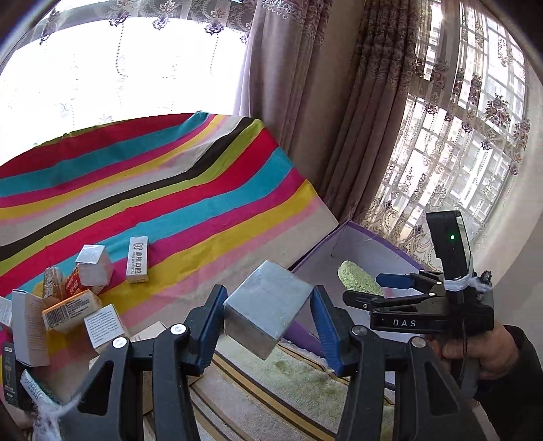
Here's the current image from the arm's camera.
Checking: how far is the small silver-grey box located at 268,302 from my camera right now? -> 10.0 centimeters
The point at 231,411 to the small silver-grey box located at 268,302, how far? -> 11.3 centimeters
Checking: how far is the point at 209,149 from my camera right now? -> 51.7 centimeters
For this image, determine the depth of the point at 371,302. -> 16.8 centimeters
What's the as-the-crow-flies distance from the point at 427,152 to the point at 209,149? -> 101.3 centimeters
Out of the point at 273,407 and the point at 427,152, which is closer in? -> The point at 273,407
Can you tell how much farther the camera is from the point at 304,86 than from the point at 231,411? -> 48.7 centimeters
